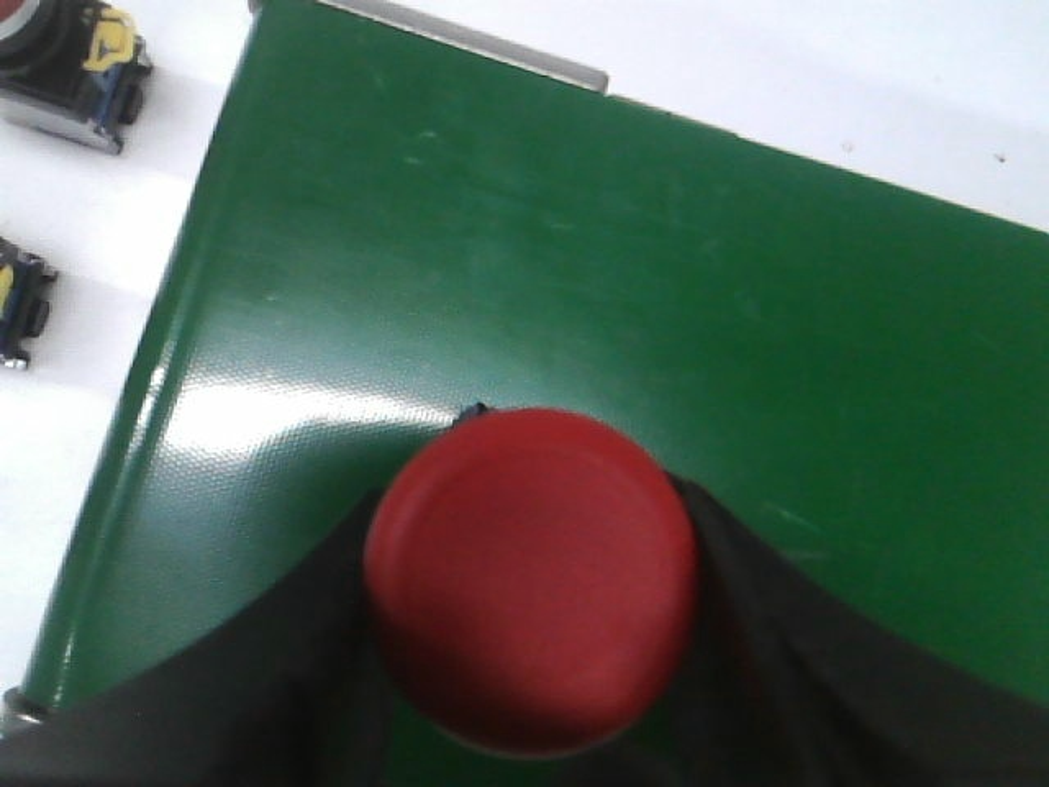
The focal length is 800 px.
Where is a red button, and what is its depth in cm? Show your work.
Pixel: (533, 573)
Edge pixels: (531, 410), (531, 755)
Apparent size = 755 - 410 = 345 px
Actual size ≈ 4.1 cm
Distance from the camera = focal length × actual size / apparent size = 800 × 4.1 / 345 = 9.5 cm
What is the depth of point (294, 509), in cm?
15.7
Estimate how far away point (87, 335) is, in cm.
22.2
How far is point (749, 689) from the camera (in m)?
0.084
